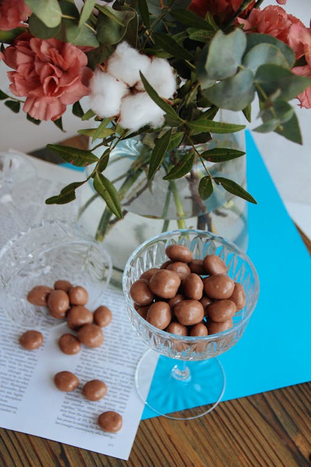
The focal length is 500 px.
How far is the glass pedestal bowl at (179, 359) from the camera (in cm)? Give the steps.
Opposite edges: (190, 229), (190, 419)
Physical size: about 21.8 cm
Size in pixels = 419 - 229 = 190 px
Distance from the camera = focal length * physical size / size in pixels = 500 * 21.8 / 190 = 57.4 cm
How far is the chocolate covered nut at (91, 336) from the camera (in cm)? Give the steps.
Opposite edges: (77, 335), (103, 335)
Physical size: about 3.2 cm
Size in pixels = 103 - 77 = 26 px
Distance from the camera = focal length * physical size / size in pixels = 500 * 3.2 / 26 = 61.5 cm
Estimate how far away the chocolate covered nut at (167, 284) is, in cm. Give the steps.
Opposite edges: (149, 284), (180, 284)
Physical size: about 3.0 cm
Size in pixels = 180 - 149 = 31 px
Distance from the camera = focal length * physical size / size in pixels = 500 * 3.0 / 31 = 48.4 cm
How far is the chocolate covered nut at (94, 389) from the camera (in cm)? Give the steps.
Opposite edges: (82, 390), (107, 390)
Physical size: about 2.8 cm
Size in pixels = 107 - 82 = 25 px
Distance from the camera = focal length * physical size / size in pixels = 500 * 2.8 / 25 = 56.0 cm
